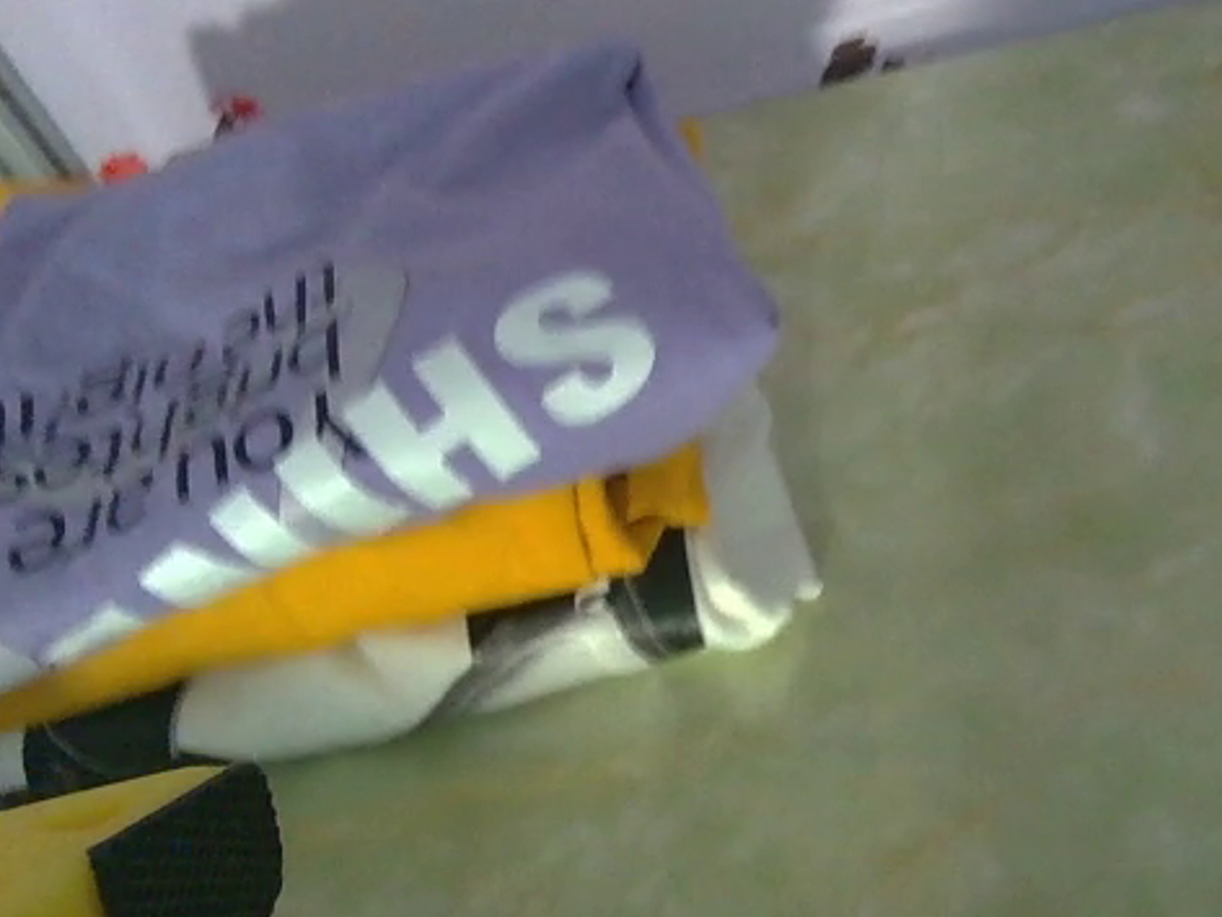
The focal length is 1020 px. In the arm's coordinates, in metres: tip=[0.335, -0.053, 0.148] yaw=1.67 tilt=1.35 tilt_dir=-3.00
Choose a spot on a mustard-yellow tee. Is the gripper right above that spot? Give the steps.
Mustard-yellow tee: at (392, 571)
Going straight down, the gripper lands: below the picture
Error right in the picture ≈ -0.104 m
Error up in the picture ≈ 0.103 m
Picture right, in the arm's axes = (cos(yaw), sin(yaw)) = (cos(1.67), sin(1.67)) = (-0.099, 0.995)
Picture up, in the arm's axes = (-sin(yaw), cos(yaw)) = (-0.995, -0.099)
Move = error right × picture right + error up × picture up = -0.104 × (-0.099, 0.995) + 0.103 × (-0.995, -0.099) = (-0.092, -0.114) m
Goal = tip + move = (0.335, -0.053) + (-0.092, -0.114) = (0.243, -0.167) m
Length of the move = √((-0.092)² + (-0.114)²) = 0.146 m
Lined up (within 0.02 m)? 0.146 ≥ 0.02, so no
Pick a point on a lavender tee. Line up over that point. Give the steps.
Lavender tee: at (311, 343)
Going straight down, the gripper lands: below the picture
Error right in the picture ≈ -0.106 m
Error up in the picture ≈ 0.125 m
Picture right, in the arm's axes = (cos(yaw), sin(yaw)) = (cos(1.67), sin(1.67)) = (-0.099, 0.995)
Picture up, in the arm's axes = (-sin(yaw), cos(yaw)) = (-0.995, -0.099)
Move = error right × picture right + error up × picture up = -0.106 × (-0.099, 0.995) + 0.125 × (-0.995, -0.099) = (-0.114, -0.118) m
Goal = tip + move = (0.335, -0.053) + (-0.114, -0.118) = (0.221, -0.171) m
Length of the move = √((-0.114)² + (-0.118)²) = 0.164 m
Lined up before moving (within 0.02 m)? 0.164 ≥ 0.02, so no
